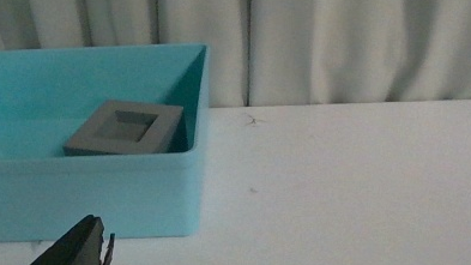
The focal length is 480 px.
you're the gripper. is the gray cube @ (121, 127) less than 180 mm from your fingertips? No
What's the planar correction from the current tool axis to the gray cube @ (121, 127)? Left 128 mm and down 189 mm
